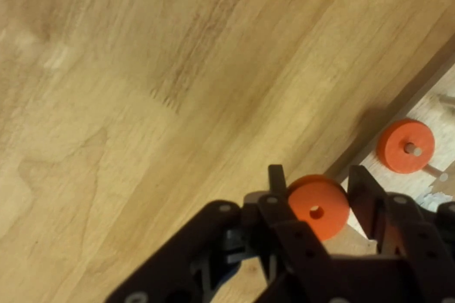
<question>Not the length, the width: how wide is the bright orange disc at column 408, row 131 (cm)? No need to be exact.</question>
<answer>4 cm</answer>
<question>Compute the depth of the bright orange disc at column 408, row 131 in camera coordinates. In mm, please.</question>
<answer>208 mm</answer>
